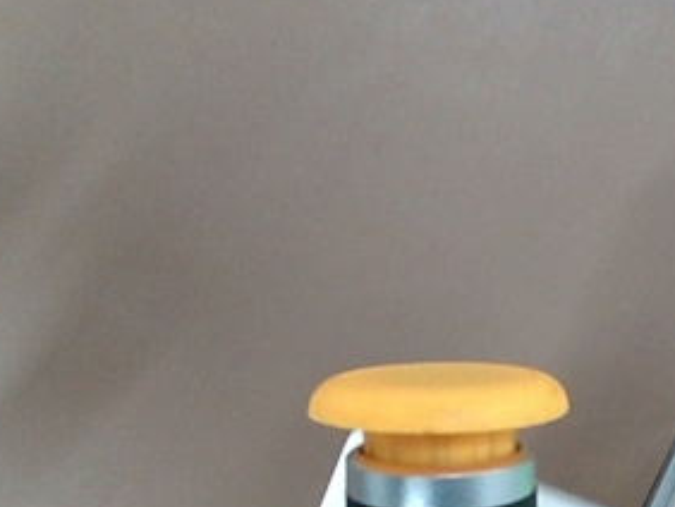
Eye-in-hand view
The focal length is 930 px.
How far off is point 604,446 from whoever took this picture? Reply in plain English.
The range from the camera to point 604,446 is 0.469 m.
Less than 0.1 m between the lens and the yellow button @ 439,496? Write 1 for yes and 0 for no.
0
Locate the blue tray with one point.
There isn't a blue tray in this view.
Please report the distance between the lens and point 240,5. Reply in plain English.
In this image, the depth of point 240,5 is roughly 0.476 m.
